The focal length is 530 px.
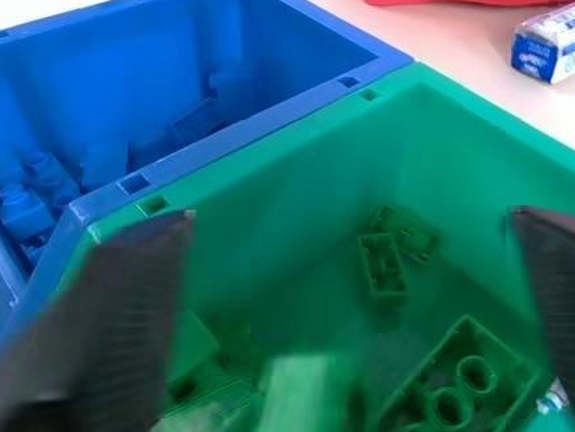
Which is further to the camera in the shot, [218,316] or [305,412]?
[218,316]

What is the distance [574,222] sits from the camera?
3.33 inches

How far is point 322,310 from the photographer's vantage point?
20.6 cm

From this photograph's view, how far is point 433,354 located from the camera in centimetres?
17.4

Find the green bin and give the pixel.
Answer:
(308, 199)

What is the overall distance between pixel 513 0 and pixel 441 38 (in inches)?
3.17

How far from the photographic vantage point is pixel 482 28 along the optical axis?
37.4cm

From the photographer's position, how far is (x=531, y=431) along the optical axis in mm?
109

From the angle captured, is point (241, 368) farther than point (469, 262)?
No

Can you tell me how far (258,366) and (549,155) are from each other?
0.12 metres

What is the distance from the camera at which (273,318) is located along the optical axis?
202mm

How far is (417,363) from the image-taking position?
0.631 ft

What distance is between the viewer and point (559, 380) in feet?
0.27

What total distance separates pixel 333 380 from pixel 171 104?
0.17 meters

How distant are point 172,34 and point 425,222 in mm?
148

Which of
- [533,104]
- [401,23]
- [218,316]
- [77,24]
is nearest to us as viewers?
[218,316]

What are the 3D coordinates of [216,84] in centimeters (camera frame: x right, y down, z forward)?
(-3.7, -6.9, 27.8)

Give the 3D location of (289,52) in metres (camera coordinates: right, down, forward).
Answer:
(0.001, -0.078, 0.247)
